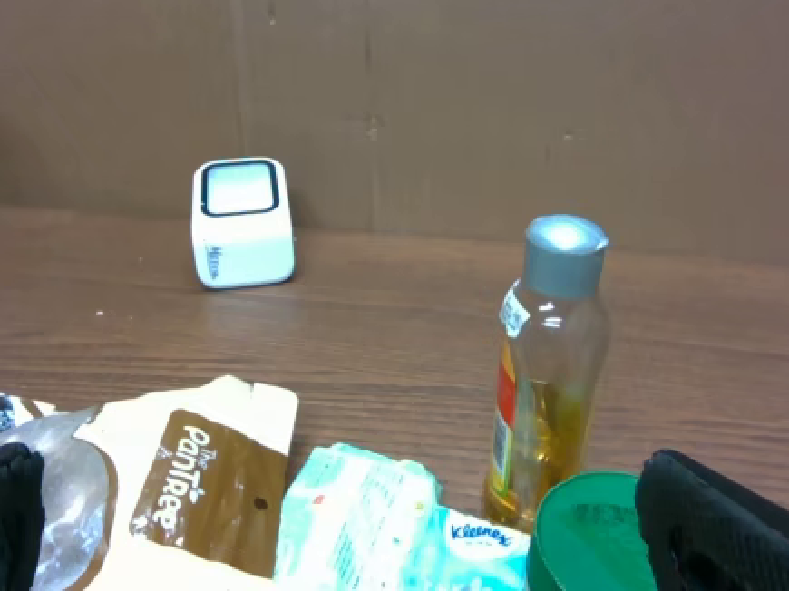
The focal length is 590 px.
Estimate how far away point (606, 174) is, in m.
0.56
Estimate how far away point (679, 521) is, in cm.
8.3
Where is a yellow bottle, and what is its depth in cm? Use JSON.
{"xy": [554, 318], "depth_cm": 23.9}
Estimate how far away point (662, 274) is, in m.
0.54
